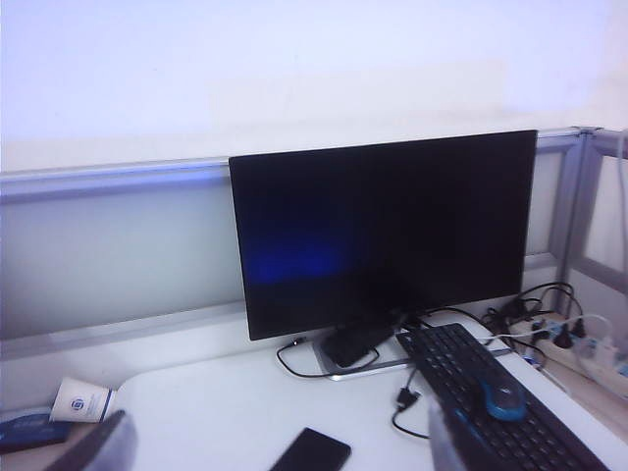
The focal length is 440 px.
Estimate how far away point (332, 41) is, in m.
0.784
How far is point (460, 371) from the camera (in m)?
0.765
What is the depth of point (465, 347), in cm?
82.6
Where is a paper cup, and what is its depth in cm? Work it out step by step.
Location: (81, 401)
Edge pixels: (56, 398), (109, 412)
Size in pixels = √((109 - 56)² + (412 - 398)²) = 55 px
True size ≈ 8.6 cm
Distance from the camera = focal length × true size / size in pixels = 440 × 8.6 / 55 = 68.8 cm
